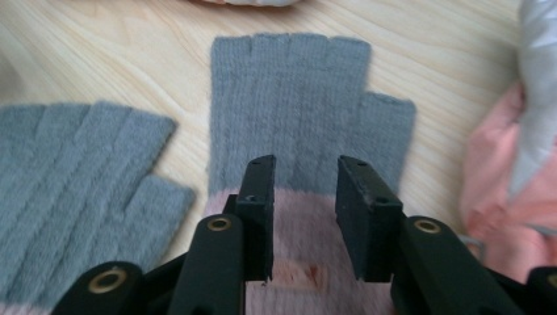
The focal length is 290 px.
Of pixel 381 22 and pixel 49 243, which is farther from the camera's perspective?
pixel 381 22

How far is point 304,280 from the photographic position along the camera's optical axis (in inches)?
4.88

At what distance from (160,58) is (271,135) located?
0.308ft

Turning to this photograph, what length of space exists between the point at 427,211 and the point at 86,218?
0.167 m

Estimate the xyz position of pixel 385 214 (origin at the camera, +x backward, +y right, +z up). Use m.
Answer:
(-0.070, 0.026, -0.014)

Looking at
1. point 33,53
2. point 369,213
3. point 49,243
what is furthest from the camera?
point 33,53

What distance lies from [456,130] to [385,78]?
0.048 meters

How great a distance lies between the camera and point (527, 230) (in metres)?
0.088

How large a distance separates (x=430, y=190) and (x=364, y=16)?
0.392 ft

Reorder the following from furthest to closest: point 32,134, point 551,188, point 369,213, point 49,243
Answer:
point 32,134 > point 49,243 > point 551,188 > point 369,213

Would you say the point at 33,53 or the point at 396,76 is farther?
the point at 33,53

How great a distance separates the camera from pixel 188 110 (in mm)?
163

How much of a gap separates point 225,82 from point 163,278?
0.126 metres

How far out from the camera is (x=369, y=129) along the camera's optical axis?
0.150 metres

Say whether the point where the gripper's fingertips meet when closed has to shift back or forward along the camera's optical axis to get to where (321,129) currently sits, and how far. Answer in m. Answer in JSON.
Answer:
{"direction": "forward", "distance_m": 0.033}

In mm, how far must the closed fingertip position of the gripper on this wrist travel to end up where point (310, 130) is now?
40

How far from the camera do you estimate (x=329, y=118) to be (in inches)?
5.87

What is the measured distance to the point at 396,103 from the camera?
15.8 cm

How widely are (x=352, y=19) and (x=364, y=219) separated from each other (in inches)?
6.16

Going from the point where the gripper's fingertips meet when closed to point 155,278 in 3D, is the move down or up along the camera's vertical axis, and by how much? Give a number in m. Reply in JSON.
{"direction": "down", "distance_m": 0.020}

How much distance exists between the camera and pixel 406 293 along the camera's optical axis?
0.064m

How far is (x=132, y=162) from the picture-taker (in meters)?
0.152

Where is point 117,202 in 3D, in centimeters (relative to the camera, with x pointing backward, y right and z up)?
(-14.4, -8.1, -2.3)

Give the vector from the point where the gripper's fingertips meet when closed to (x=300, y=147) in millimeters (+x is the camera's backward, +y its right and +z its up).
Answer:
(-29, 2, 11)

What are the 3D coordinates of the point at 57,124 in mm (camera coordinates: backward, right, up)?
(-163, -127, 19)

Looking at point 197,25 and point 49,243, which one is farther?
point 197,25

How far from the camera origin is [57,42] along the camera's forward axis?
0.624 feet
